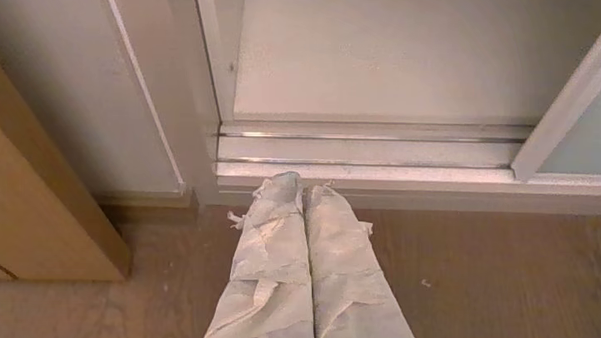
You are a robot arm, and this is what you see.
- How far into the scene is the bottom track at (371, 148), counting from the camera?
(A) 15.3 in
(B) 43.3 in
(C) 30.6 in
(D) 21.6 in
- (C)
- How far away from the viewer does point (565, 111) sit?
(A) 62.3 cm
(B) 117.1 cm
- (A)
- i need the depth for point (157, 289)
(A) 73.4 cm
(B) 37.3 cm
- (A)
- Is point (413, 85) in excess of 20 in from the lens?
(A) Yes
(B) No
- (A)
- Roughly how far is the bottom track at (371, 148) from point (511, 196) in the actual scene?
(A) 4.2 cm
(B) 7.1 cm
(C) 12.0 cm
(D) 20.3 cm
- (D)
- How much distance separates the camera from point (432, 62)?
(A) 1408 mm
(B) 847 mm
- (B)
